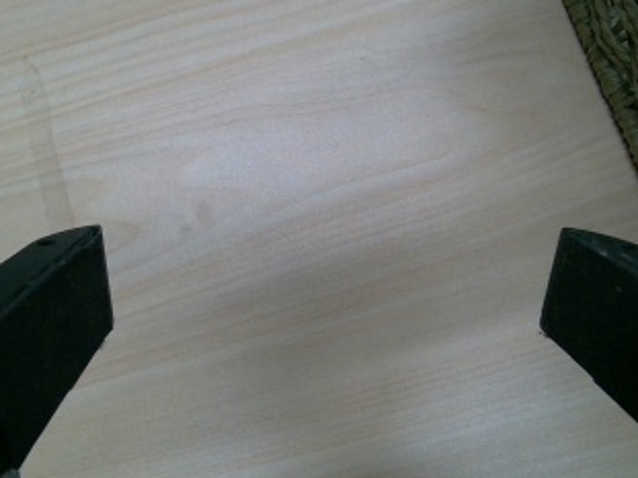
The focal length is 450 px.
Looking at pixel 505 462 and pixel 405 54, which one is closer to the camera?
pixel 505 462

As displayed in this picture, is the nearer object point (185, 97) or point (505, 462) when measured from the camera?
point (505, 462)

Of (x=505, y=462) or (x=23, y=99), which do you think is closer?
(x=505, y=462)

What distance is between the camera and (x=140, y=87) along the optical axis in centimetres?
16.7

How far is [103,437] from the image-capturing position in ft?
0.48

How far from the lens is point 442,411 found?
0.15m

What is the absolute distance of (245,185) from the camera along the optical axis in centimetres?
16.1

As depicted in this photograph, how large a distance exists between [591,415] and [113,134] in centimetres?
19.2

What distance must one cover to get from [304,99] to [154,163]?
0.198 ft

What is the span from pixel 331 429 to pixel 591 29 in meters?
0.17

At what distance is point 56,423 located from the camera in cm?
14.8

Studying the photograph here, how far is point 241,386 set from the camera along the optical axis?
150mm

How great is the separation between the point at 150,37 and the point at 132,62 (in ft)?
0.04

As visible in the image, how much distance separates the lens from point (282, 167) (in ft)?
0.53

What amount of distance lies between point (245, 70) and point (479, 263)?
0.11 meters

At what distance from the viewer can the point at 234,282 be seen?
15.5 cm

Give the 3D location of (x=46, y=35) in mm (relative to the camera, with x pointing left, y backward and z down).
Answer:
(109, -171, -81)

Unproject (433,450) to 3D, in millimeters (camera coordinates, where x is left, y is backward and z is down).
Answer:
(-37, -146, 69)

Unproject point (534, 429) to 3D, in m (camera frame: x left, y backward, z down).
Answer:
(-0.069, -0.146, 0.062)

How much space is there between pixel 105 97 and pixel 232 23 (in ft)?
0.19

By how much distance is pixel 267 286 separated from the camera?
155 millimetres
